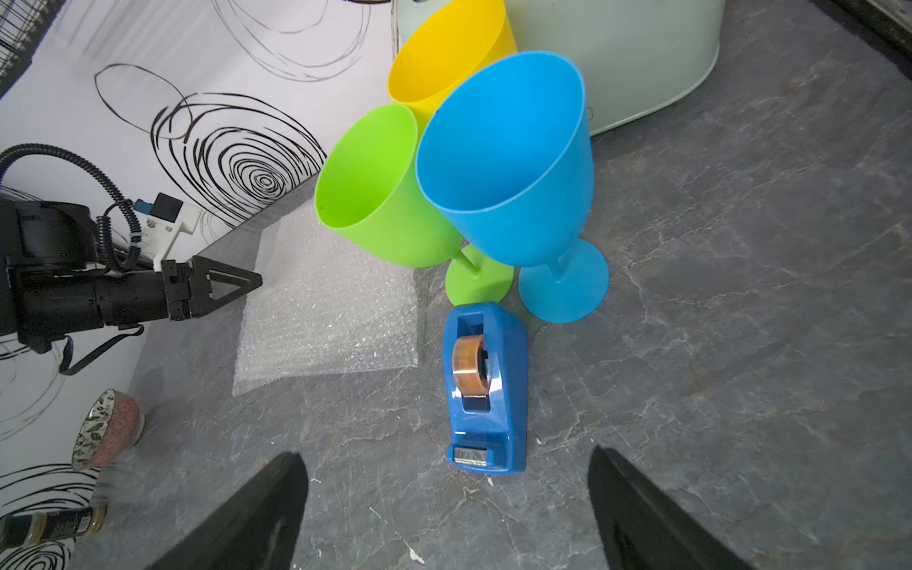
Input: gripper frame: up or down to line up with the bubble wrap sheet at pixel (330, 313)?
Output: Down.
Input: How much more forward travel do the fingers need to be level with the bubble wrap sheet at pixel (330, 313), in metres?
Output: 0.285 m.
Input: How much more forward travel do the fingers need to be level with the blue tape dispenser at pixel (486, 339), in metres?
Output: 0.134 m.
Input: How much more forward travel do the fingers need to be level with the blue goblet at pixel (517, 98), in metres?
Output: 0.132 m.
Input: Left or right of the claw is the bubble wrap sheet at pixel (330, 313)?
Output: Left.
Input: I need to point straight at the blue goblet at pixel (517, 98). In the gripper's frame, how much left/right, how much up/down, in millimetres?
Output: Right by 36 mm, up by 95 mm.
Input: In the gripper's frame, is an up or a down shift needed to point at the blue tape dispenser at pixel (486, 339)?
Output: Down.
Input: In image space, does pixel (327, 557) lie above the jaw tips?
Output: No.
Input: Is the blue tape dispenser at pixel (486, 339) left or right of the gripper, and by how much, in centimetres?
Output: Right by 2.7 cm.
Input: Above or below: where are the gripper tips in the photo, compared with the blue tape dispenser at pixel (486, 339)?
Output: Below.
